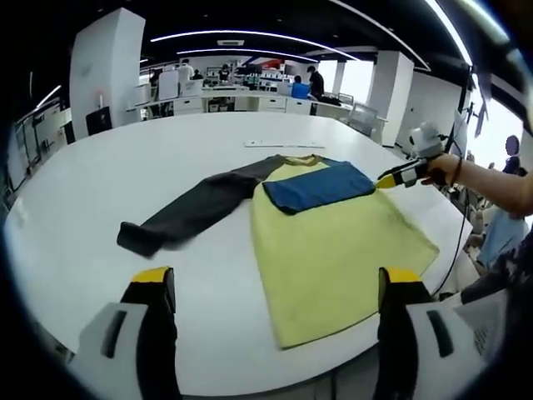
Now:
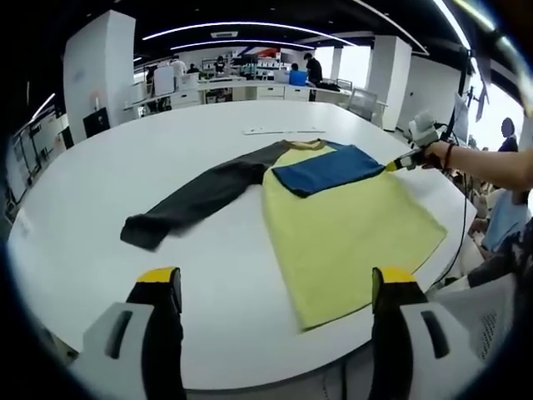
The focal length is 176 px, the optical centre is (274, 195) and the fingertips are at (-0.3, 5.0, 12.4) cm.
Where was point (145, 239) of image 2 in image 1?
[141, 246]
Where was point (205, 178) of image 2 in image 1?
[199, 190]
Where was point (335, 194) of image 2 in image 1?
[324, 212]
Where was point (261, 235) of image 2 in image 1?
[250, 251]
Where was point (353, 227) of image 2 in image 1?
[342, 246]
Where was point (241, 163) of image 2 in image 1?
[234, 176]
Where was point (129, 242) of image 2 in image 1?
[125, 247]
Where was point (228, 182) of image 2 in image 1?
[221, 194]
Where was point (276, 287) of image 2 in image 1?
[259, 305]
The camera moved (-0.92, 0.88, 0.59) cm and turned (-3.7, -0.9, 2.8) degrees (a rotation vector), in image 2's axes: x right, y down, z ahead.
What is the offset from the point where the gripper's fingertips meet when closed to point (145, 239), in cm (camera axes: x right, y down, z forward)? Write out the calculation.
In image 1: (141, 246)
Lens distortion: too large to triangulate
Depth: about 21.1 cm
Right of the camera: about -19.8 cm
Down from the camera: about 6.7 cm
From the fingertips = (right, down, depth) - fingertips = (-19.8, 6.7, 21.1) - (-0.3, 5.0, 12.4) = (-19.5, 1.7, 8.7) cm
Between the fingers? no
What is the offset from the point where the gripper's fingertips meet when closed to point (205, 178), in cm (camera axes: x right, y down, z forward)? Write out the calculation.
In image 1: (199, 190)
Lens distortion: small
With the camera's turn undone = (199, 190) rotated by (3.7, 0.9, -2.8) degrees = (202, 182)
Parallax in y = 182 - 178 = 4 px, too small to triangulate
Depth: about 33.0 cm
Right of the camera: about -13.8 cm
Down from the camera: about -3.4 cm
From the fingertips = (right, down, depth) - fingertips = (-13.8, -3.4, 33.0) - (-0.3, 5.0, 12.4) = (-13.5, -8.4, 20.6) cm
Between the fingers? no
